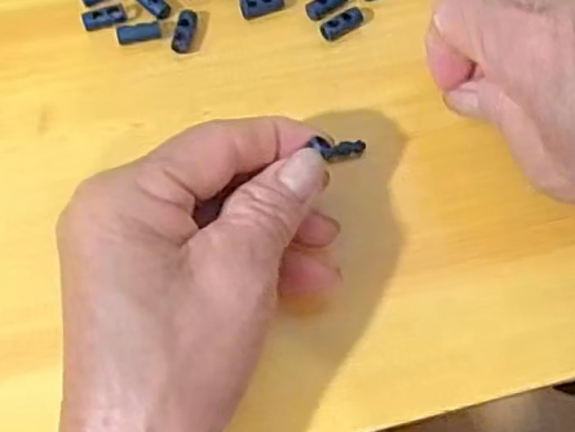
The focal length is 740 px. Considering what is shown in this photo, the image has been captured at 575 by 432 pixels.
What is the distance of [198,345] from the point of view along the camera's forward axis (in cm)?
19.9

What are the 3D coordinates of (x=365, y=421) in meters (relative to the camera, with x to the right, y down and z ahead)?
(0.026, 0.068, 0.255)

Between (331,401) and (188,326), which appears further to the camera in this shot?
(331,401)

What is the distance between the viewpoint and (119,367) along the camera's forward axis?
0.645ft

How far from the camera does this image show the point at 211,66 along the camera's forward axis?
11.84 inches

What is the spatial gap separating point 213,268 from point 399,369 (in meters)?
0.087

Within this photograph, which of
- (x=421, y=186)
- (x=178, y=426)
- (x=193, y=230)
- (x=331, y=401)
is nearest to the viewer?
(x=178, y=426)

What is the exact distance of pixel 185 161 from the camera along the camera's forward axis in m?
0.222

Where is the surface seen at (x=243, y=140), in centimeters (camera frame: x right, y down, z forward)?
(-1.4, -2.4, 23.4)

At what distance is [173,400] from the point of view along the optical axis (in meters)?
0.194

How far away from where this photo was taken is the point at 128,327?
19.9cm

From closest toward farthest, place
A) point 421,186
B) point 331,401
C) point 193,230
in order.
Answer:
point 193,230 < point 331,401 < point 421,186

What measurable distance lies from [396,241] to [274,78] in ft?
0.274

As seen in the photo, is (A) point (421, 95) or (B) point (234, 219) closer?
(B) point (234, 219)

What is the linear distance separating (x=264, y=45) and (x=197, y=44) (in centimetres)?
2.8

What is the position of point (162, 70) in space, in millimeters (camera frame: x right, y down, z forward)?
(-52, -60, 299)

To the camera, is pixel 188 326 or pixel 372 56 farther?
pixel 372 56

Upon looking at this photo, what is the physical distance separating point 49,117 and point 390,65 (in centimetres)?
14.1

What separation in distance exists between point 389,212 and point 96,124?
0.390 feet

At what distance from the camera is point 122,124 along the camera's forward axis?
28.8 centimetres

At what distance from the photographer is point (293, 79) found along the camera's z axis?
11.91 inches

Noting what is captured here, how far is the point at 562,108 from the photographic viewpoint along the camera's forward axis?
0.749 ft

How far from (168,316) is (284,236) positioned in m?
0.048
